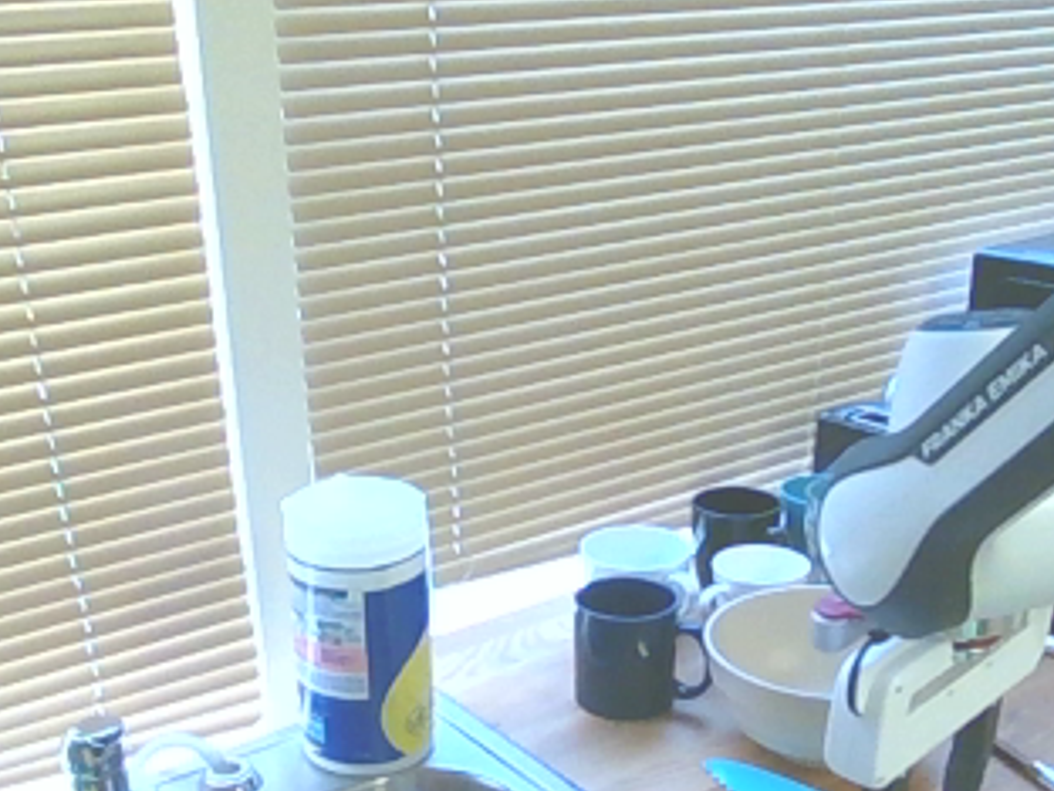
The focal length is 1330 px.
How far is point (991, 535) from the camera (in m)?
0.584
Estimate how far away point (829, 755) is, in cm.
76.3
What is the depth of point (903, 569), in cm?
61.0
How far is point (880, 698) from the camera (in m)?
0.732
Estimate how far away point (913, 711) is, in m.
0.759
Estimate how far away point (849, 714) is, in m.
0.746
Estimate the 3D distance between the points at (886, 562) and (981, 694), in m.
0.245
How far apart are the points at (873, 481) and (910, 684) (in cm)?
17.6
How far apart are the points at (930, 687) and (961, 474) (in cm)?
23.5
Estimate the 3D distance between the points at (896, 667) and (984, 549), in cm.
15.4
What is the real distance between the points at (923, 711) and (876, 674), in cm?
5.5
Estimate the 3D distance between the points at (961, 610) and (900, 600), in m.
0.030
